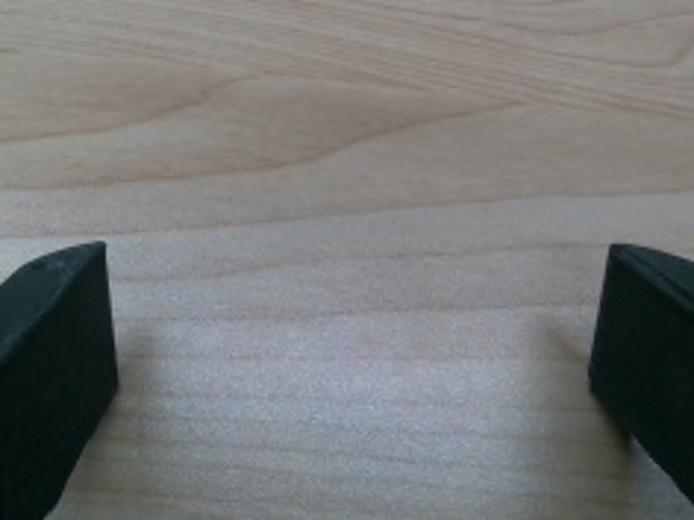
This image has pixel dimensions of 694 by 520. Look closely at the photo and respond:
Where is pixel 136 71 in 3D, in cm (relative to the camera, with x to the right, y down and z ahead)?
(-4.5, -4.0, 13.2)

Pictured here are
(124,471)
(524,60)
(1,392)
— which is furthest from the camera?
(524,60)

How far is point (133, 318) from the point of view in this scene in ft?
0.35

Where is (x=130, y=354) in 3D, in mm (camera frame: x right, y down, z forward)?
(-36, 16, 104)

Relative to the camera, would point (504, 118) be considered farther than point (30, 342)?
Yes

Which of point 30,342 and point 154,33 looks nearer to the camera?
point 30,342

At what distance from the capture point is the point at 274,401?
10.3 cm

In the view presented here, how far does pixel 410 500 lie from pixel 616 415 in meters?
0.04

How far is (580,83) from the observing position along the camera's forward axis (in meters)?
0.14

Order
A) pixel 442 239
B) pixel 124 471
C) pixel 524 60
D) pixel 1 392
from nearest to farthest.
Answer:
pixel 1 392, pixel 124 471, pixel 442 239, pixel 524 60

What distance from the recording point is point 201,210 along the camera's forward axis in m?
0.12

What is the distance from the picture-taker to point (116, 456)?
9.7cm

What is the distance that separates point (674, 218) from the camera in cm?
12.4

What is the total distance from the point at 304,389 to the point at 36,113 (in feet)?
0.26

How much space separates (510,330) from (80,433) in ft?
0.23

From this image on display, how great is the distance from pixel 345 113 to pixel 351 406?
60 millimetres

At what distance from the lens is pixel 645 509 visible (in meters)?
0.10

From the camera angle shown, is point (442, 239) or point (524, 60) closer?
point (442, 239)

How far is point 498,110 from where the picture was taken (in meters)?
0.13

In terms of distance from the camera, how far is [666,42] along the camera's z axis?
145mm

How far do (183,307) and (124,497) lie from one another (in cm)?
3.2

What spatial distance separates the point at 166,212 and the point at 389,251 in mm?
42

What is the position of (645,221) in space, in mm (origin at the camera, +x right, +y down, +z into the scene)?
(55, -7, 123)
